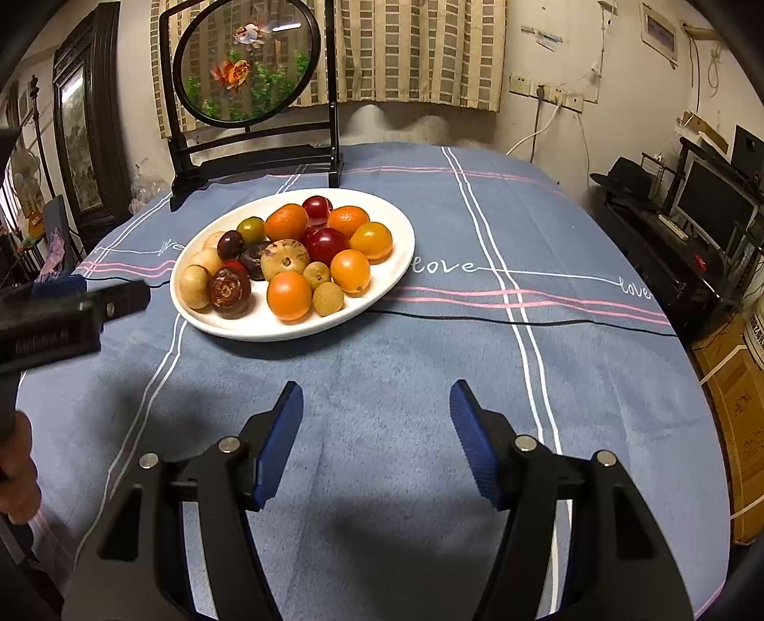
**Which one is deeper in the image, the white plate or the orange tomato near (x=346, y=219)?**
The white plate.

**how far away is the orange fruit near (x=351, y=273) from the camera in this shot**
0.241 metres.

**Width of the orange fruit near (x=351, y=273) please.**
0.033 metres.

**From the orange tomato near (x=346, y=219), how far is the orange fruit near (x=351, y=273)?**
0.077 metres.

